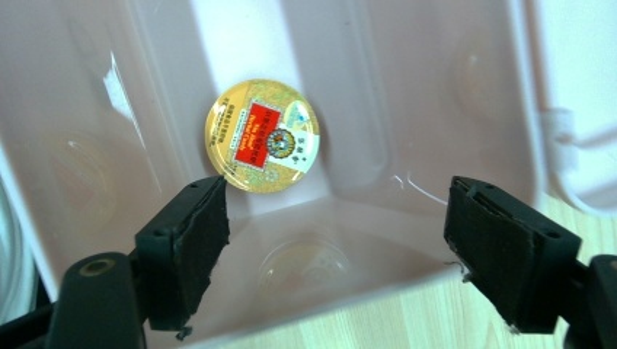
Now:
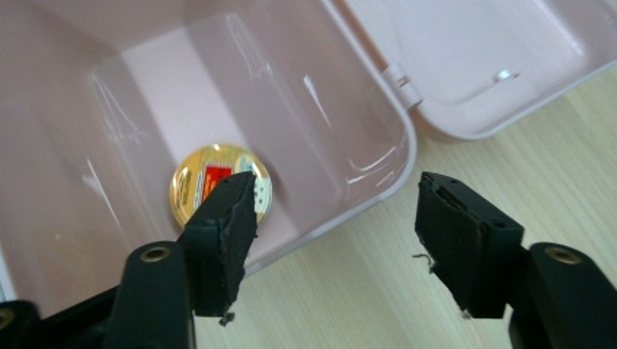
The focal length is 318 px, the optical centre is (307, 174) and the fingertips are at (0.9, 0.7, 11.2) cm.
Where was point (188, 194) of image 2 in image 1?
[226, 131]
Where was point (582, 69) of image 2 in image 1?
out of view
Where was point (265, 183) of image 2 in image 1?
[314, 140]
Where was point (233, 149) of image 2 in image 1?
[286, 90]
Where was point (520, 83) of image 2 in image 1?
out of view
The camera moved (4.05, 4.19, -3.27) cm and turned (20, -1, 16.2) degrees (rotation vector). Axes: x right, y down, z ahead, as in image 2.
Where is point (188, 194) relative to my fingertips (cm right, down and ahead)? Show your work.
In image 1: (226, 131)
Lens distortion: small
Corrected for the turn = (226, 131) rotated by (-20, 1, -16.2) degrees = (237, 266)
Disparity in y = 266 - 194 = 72 px
Pixels from centre = 266 - 174 = 92 px
Depth = (focal length · move down - pixels from centre · move ahead) / disparity = (318 · 4.19 - 92 · (-3.27)) / 72 = (1332.42 - (-300.84)) / 72 = 1633.26 / 72 = 22.7 cm
Right of the camera = (x - centre x) · depth / focal length = (188 - 307) · 22.7 / 318 = -8.5 cm
Down from the camera = (y - centre y) · depth / focal length = (194 - 174) · 22.7 / 318 = 1.4 cm
Offset = (right, down, depth) - fingertips = (-8.5, 1.4, 22.7) - (0.9, 0.7, 11.2) = (-9.4, 0.7, 11.5) cm
Between the fingers? no
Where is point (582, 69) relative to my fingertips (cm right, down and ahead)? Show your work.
In image 1: out of view, so can't triangulate
Estimated depth ≈ 18.7 cm
Right of the camera ≈ 16.4 cm
Down from the camera ≈ -6.3 cm
Offset = (right, down, depth) - fingertips = (16.4, -6.3, 18.7) - (0.9, 0.7, 11.2) = (15.5, -7.0, 7.5) cm
Between the fingers? no
